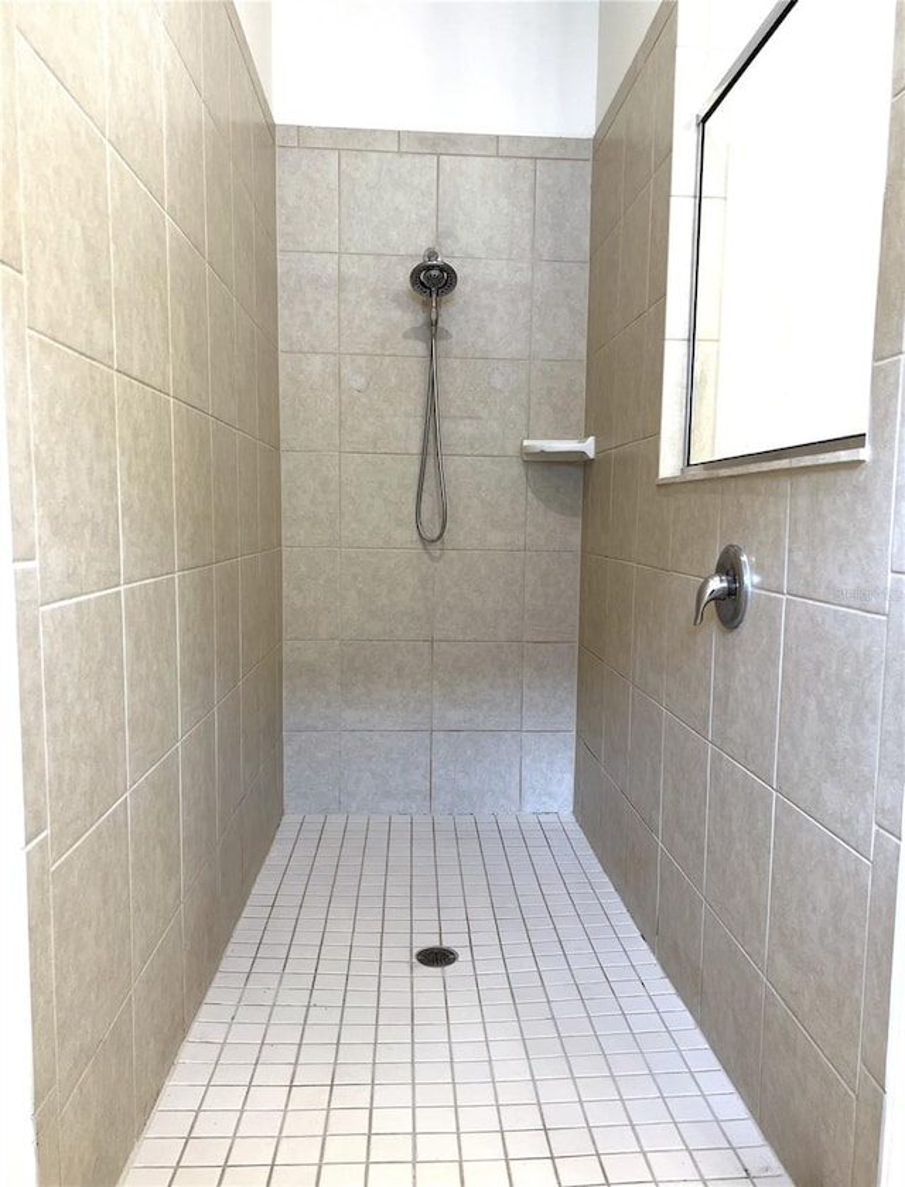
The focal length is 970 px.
Q1. Give an estimate of the overall length of the white shelf ledge near (559, 450).
A1. 0.22 m

Q2. Which of the white shelf ledge near (559, 450) and the shower control knob near (726, 589) is at the front, depth-wise?
A2. The shower control knob

Q3. Need to know how long the handheld shower wand near (434, 290) is before moving on.
A3. 0.90 m

Q4. How long is it, the shower control knob near (726, 589)?
A4. 0.16 m

Q5. Distance of the white shelf ledge near (559, 450) relative to the shower control knob near (726, 589)?
A5. 1.12 m

